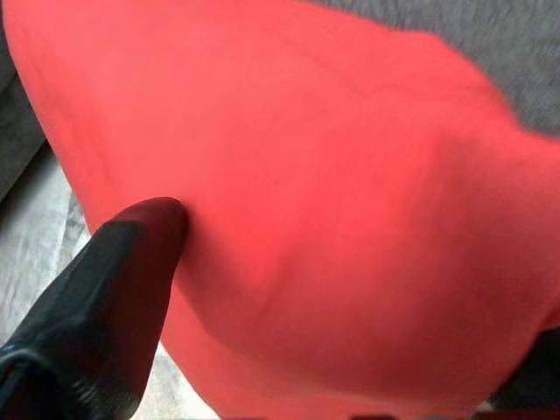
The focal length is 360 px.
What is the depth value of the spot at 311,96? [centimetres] 8.2 centimetres
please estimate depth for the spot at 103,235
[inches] 2.7 inches
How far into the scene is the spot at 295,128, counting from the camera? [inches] 3.2 inches
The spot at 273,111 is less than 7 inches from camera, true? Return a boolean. true
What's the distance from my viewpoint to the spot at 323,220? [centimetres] 7.3 centimetres
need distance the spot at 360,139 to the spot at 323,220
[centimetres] 1.8 centimetres
